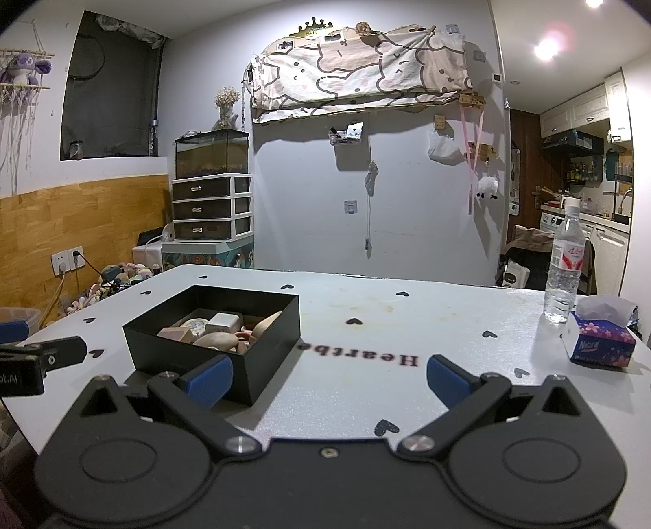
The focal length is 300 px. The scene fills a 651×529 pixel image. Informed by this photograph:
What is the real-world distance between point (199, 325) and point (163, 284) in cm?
34.7

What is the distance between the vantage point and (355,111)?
3.567 feet

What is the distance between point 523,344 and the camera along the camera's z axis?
414 mm

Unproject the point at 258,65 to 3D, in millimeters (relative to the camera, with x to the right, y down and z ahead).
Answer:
(-339, -1005, 1107)

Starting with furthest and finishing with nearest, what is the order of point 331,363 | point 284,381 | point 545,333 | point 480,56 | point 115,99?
1. point 115,99
2. point 480,56
3. point 545,333
4. point 331,363
5. point 284,381

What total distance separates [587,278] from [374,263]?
3.138 ft

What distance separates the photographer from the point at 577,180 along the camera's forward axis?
7.362 ft

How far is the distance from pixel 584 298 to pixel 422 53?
1.132m

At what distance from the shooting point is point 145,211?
1.307m

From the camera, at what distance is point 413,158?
1.123m

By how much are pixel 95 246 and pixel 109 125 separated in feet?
2.018

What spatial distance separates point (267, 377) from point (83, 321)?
45.2cm

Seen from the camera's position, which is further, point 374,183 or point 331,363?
point 374,183

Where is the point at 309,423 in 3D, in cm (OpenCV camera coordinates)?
(-2.3, 14.4, 28.6)

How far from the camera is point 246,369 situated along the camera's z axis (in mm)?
293

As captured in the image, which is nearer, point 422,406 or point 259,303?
point 422,406

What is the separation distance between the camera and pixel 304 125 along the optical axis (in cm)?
118.8

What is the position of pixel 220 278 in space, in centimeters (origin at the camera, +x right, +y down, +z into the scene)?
(-29.0, -1.3, 75.0)

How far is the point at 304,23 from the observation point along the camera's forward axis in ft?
3.330

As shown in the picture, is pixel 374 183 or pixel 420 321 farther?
pixel 374 183

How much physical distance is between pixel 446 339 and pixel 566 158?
336.6 centimetres

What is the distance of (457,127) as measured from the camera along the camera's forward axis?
1024mm

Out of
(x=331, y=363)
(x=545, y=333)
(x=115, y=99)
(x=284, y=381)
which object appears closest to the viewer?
(x=284, y=381)
